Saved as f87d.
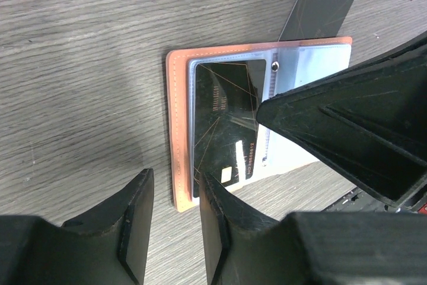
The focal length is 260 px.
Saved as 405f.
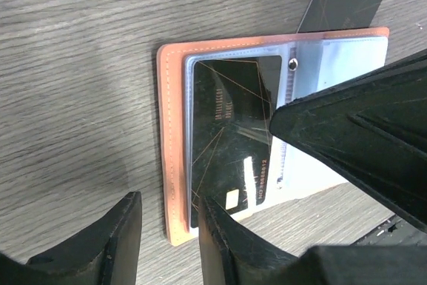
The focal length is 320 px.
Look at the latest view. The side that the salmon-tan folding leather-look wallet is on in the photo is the right.
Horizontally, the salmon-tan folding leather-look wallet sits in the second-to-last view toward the right.
